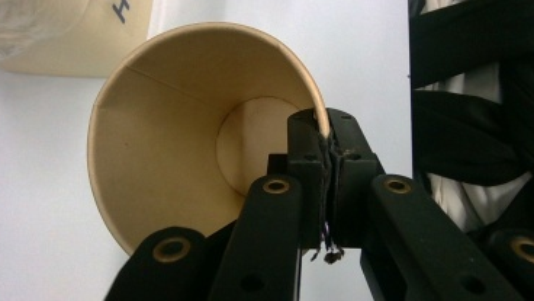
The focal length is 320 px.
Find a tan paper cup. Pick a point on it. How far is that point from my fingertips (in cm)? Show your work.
Where the fingertips would meet: at (315, 147), depth ≈ 11.4 cm
Tan paper cup: at (199, 96), depth ≈ 17.4 cm
Ahead = object depth − fingertip depth = 17.4 − 11.4 = 6.0 cm
Right of the fingertips ≈ -5.9 cm
Down from the fingertips ≈ -2.4 cm
Straight-line distance = √(ahead² + right² + down²) = √(6.0² + (-5.9)² + (-2.4)²) = 8.8 cm
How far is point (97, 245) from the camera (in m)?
0.260
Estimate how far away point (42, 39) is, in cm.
20.3
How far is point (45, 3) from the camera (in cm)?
17.5
